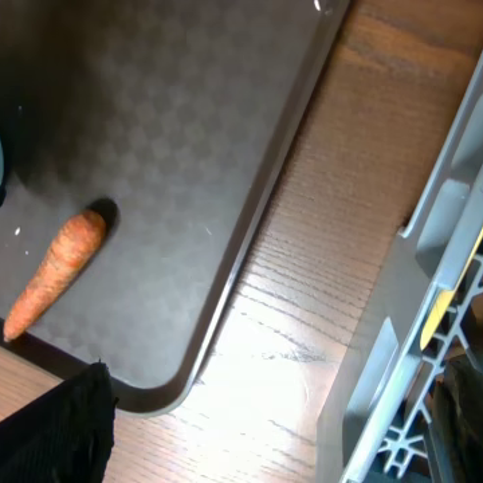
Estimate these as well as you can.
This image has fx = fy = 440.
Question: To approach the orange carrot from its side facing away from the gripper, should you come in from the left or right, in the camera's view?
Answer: left

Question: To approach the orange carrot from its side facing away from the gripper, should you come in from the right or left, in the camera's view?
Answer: left

